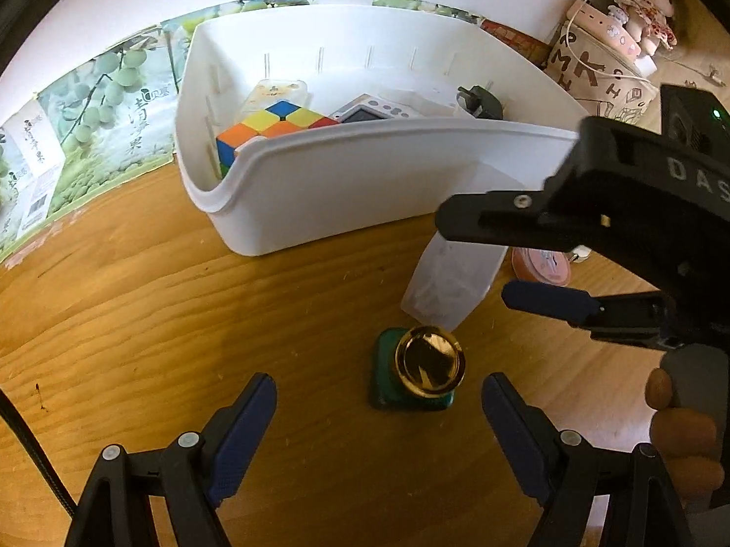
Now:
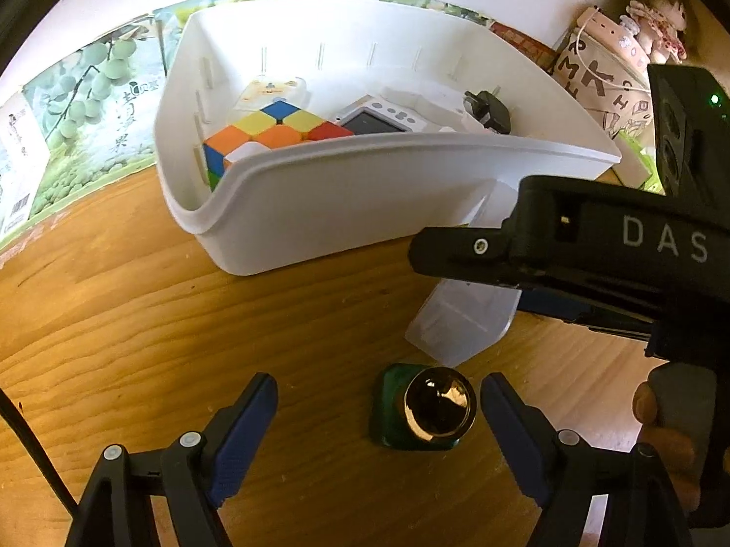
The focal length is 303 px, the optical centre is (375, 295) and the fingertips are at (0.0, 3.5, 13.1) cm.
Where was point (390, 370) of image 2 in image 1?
[385, 333]
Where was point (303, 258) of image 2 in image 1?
[306, 239]
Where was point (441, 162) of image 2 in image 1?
[435, 145]
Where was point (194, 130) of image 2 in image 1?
[206, 130]
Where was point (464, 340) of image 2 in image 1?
[454, 310]
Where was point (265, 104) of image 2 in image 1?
[270, 104]
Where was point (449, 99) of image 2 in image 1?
[443, 94]
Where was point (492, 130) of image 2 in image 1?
[486, 123]
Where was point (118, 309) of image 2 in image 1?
[135, 291]
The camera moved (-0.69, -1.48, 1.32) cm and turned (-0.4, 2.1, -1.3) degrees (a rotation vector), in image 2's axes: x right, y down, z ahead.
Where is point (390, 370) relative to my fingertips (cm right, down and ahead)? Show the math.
In image 1: (385, 333)
Lens distortion: small
Without the rotation = (385, 333) rotated by (0.4, -2.1, 1.3) degrees = (373, 331)
Shift in y = 331 - 370 = -39 px
Pixels from centre = 331 - 295 = 36 px
Depth = (focal length × move down - pixels from centre × move ahead) / shift = (303 × (-1.48) - 36 × 1.32) / (-39) = (-448.44 - 47.52) / (-39) = -495.96 / (-39) = 12.7 cm
Right of the camera = (x - centre x) × depth / focal length = (390 - 375) × 12.7 / 303 = 0.6 cm
Down from the camera = (y - centre y) × depth / focal length = (370 - 295) × 12.7 / 303 = 3.1 cm
From the fingertips = (right, down, depth) - fingertips = (0.6, 3.1, 12.7) - (0.0, 3.5, 13.1) = (0.6, -0.4, -0.4) cm
Between the fingers? yes
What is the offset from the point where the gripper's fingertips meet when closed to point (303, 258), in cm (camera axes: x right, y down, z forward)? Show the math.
In image 1: (306, 239)
Lens distortion: small
Without the rotation = (306, 239) rotated by (0.4, -2.1, 1.3) degrees = (295, 235)
Shift in y = 235 - 258 = -23 px
Pixels from centre = 235 - 295 = -60 px
Depth = (focal length × move down - pixels from centre × move ahead) / shift = (303 × (-1.48) - (-60) × 1.32) / (-23) = (-448.44 - (-79.2)) / (-23) = -369.24 / (-23) = 16.1 cm
Right of the camera = (x - centre x) × depth / focal length = (303 - 375) × 16.1 / 303 = -3.8 cm
Down from the camera = (y - centre y) × depth / focal length = (258 - 295) × 16.1 / 303 = -2.0 cm
From the fingertips = (right, down, depth) - fingertips = (-3.8, -2.0, 16.1) - (0.0, 3.5, 13.1) = (-3.8, -5.5, 3.0) cm
Between the fingers? no
